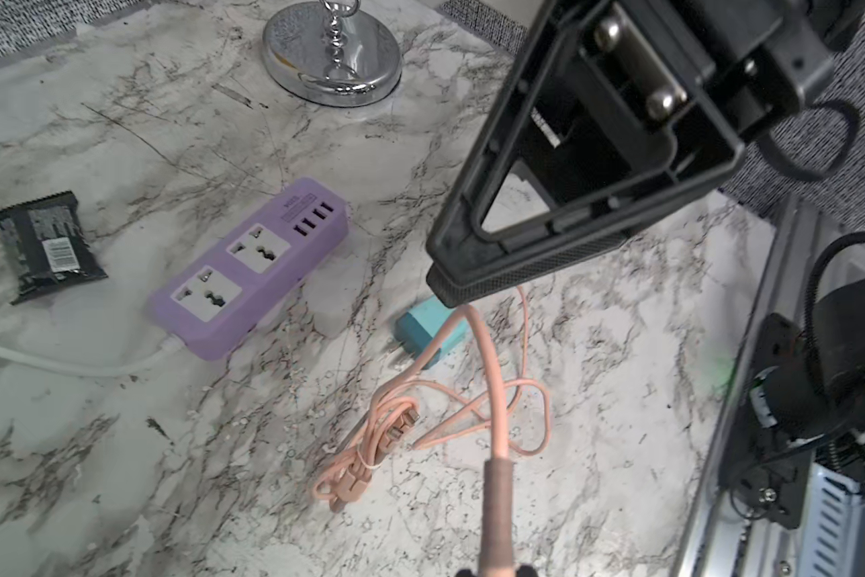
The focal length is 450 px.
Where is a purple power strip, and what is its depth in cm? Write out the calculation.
Pixel: (250, 268)
Edges: (176, 335), (338, 195)
Span in the image = sqrt((338 - 176)**2 + (335 - 195)**2) = 214 px
Physical span ~ 15.7 cm
Depth = focal length * physical span / span in the image = 450 * 15.7 / 214 = 33.0 cm
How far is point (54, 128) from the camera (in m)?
0.382
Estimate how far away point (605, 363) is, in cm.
40.3
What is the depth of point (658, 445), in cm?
37.8
